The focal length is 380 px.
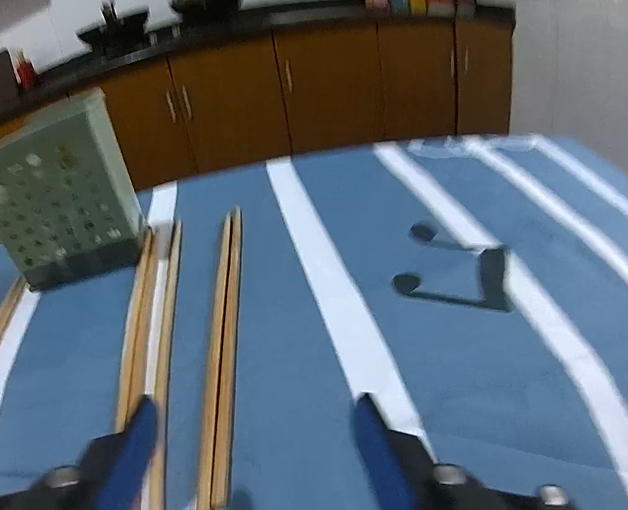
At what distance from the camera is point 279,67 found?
1286 millimetres

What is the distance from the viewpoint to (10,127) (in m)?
1.015

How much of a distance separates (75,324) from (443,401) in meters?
0.258

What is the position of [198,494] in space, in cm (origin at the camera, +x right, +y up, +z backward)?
(-5.0, -10.8, -14.1)

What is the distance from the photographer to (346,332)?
0.222 meters

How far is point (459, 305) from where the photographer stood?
23.4 centimetres

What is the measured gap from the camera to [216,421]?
0.174 metres

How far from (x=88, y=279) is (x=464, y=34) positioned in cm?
174.0

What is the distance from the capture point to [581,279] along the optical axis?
246 mm

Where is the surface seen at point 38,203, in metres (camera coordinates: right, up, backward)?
(-0.214, 0.049, -0.242)

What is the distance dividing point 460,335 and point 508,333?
0.034 metres

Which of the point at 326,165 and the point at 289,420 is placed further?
the point at 326,165

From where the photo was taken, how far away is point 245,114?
1.350 metres

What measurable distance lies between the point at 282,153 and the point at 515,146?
1124mm

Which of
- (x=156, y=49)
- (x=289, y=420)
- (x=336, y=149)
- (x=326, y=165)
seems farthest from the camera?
(x=336, y=149)

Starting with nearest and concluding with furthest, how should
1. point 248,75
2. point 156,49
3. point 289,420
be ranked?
point 289,420 < point 156,49 < point 248,75

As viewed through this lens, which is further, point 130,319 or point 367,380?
point 130,319

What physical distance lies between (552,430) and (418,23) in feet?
5.262

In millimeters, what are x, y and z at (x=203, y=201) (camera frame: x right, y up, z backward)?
(-110, 56, -374)

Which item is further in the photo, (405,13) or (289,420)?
(405,13)

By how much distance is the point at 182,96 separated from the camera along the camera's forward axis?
1.229m

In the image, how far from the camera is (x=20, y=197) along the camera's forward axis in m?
0.233

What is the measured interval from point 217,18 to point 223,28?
0.172m
